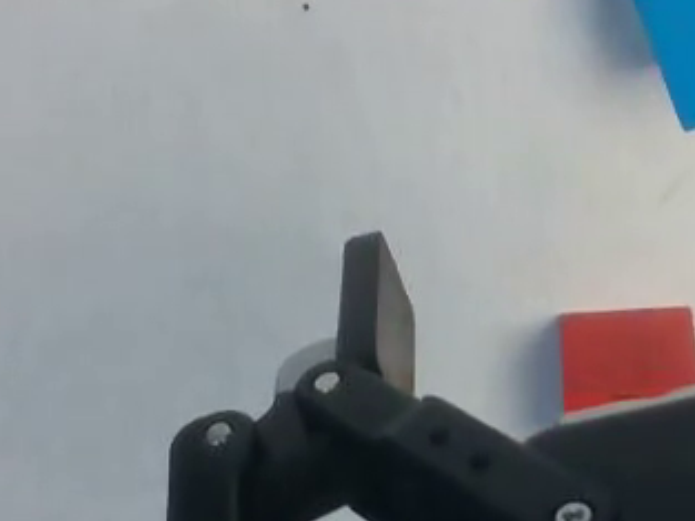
- Please report the distance between the lens and the spot at 136,353. I need it in centimetres.
= 53.4
- distance from camera to the red cube at 629,364 (centimetres)?
= 47.1
- Hey, which is nearer the camera, the spot at 476,198 or the spot at 52,504?
= spot at 476,198
- which one closer to camera, the spot at 156,515 or the spot at 303,187?
= spot at 303,187
- The red cube at 629,364 from the spot at 156,515, distance (centimetres)?
= 22.6
- Is the camera more than 80 cm away from the spot at 325,105? Answer yes or no.
= no
- Distance from camera to the spot at 43,318: does it exceed 100 cm? Answer yes or no.
= no
